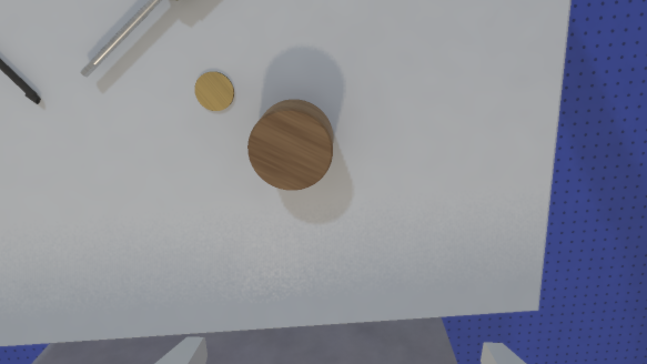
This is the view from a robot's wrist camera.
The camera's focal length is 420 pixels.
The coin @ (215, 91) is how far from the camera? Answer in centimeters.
Its depth is about 25.3 centimeters.
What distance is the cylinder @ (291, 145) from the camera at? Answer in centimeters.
23.3 centimeters.
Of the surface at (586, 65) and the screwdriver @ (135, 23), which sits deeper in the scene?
The surface at (586, 65) lies farther out.
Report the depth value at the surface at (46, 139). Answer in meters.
Roughly 0.269 meters from the viewpoint.
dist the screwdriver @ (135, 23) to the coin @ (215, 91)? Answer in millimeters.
Somewhere around 54 millimeters.
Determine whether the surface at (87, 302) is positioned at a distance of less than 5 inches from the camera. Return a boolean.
False
